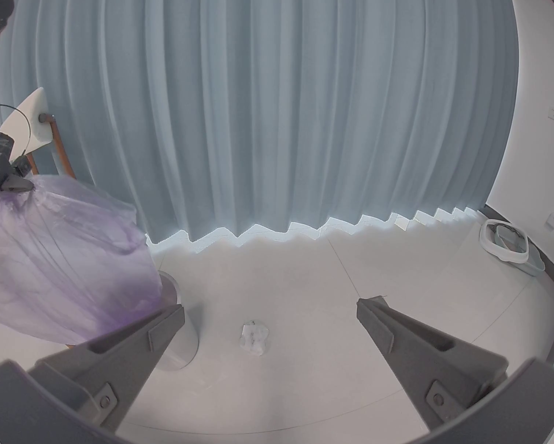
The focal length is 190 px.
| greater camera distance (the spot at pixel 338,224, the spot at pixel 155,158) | The spot at pixel 338,224 |
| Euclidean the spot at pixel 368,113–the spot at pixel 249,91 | 48.3 cm |
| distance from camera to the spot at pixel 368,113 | 66.6 cm |
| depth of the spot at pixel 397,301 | 62.3 cm |
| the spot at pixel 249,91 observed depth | 60.6 cm |
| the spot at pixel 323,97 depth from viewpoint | 62.0 cm |
